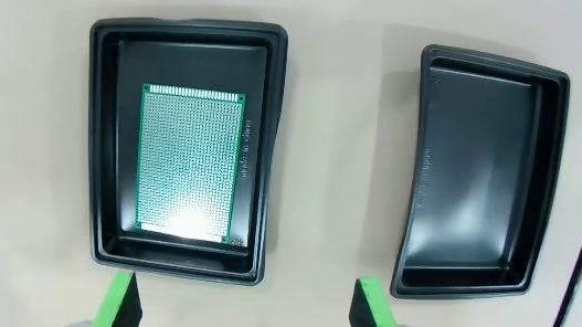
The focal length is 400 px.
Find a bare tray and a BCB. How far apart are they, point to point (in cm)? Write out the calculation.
Bare tray: pixel (477, 188), depth ~ 28.5 cm
BCB: pixel (192, 162), depth ~ 30.5 cm
Difference in the image plane ~ 23.3 cm
Depth difference = 30.5 - 28.5 = 2.0 cm
Total distance = sqrt(difference in the image plane**2 + depth difference**2) = sqrt(23.3**2 + 2.0**2) = 23.4 cm
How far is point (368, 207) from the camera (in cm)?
30.1
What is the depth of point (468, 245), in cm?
29.7
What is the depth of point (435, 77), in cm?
26.8
